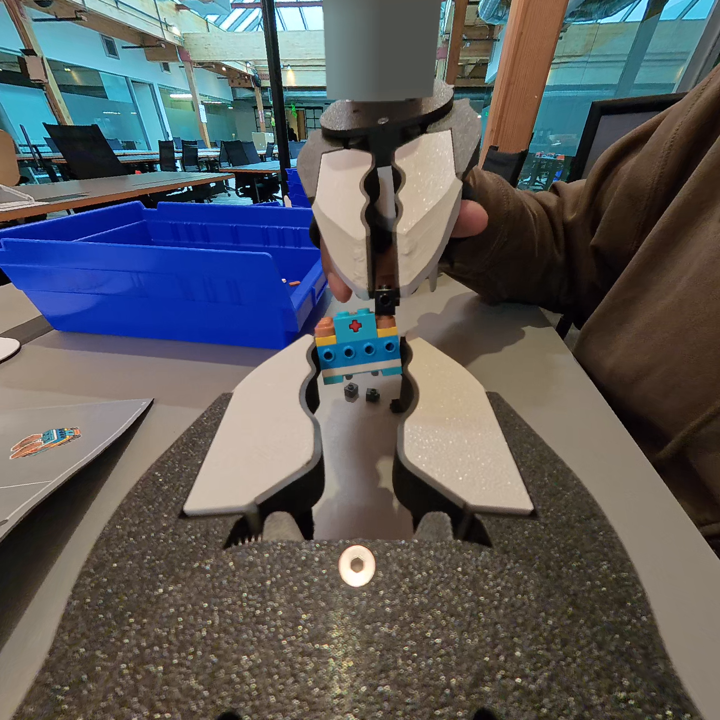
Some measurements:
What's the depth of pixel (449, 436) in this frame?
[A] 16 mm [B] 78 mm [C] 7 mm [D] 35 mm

[B]

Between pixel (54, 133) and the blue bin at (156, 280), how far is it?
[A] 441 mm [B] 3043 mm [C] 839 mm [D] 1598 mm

[B]

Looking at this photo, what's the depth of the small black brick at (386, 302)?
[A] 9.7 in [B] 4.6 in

[B]

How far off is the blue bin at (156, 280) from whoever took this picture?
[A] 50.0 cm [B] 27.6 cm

[B]

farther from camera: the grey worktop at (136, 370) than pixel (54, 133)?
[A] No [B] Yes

[A]

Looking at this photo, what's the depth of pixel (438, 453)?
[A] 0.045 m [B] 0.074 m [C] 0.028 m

[B]

